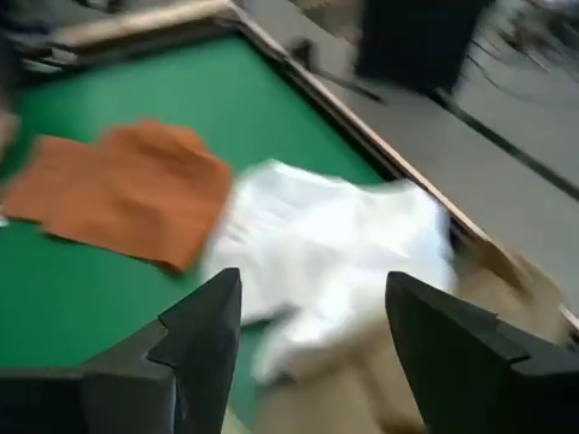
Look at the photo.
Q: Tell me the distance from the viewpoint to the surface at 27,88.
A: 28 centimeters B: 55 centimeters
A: B
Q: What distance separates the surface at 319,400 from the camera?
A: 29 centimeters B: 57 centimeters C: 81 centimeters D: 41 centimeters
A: A
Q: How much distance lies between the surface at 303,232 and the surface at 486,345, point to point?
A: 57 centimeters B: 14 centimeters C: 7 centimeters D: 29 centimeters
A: D
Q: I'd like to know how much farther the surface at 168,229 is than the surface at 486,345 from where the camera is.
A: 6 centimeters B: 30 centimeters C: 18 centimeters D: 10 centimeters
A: B
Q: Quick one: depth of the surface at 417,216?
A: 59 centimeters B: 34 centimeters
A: B
